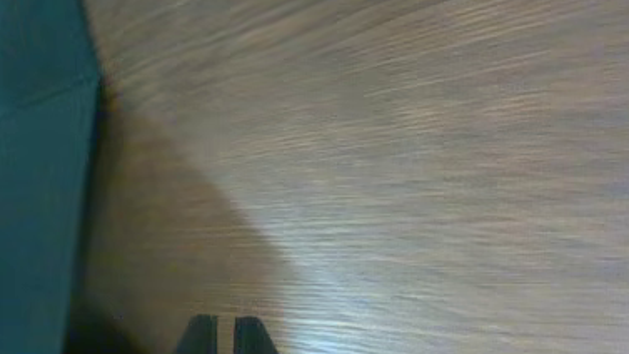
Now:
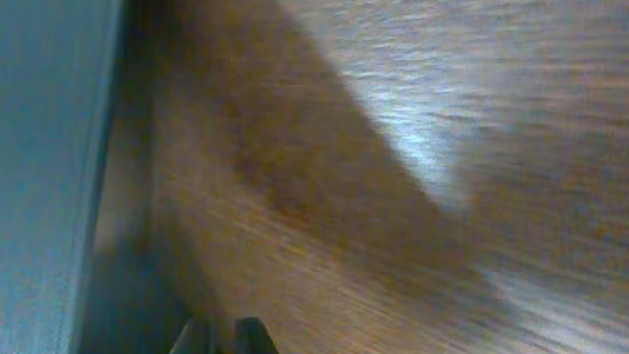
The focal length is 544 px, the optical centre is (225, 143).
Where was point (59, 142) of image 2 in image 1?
[49, 208]
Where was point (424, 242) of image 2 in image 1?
[221, 219]
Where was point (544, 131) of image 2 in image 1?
[246, 162]
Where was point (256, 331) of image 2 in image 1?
on the gripper
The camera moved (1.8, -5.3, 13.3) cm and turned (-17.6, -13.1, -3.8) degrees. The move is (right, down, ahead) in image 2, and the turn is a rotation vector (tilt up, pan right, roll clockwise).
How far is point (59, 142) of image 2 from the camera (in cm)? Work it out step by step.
Same point in image 1: (49, 208)
Lens distortion: small
Corrected for the turn = (49, 208) rotated by (17.6, 13.1, 3.8) degrees = (180, 32)
Disparity in x = 180 - 59 = 121 px
Pixels from centre = 180 - 225 = -45 px
Depth = (focal length · move right - pixels from centre · move ahead) / disparity = (544 · 1.8 - (-45) · 13.3) / 121 = (979.2 - (-598.5)) / 121 = 1577.7 / 121 = 13.0 cm
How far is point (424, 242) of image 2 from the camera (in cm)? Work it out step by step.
Same point in image 1: (221, 219)
Lens distortion: small
Corrected for the turn = (221, 219) rotated by (17.6, 13.1, 3.8) degrees = (349, 54)
Disparity in y = 54 - 242 = -188 px
Pixels from centre = 54 - 143 = -89 px
Depth = (focal length · move down - pixels from centre · move ahead) / disparity = (544 · (-5.3) - (-89) · 13.3) / (-188) = (-2883.2 - (-1183.7)) / (-188) = -1699.5 / (-188) = 9.0 cm
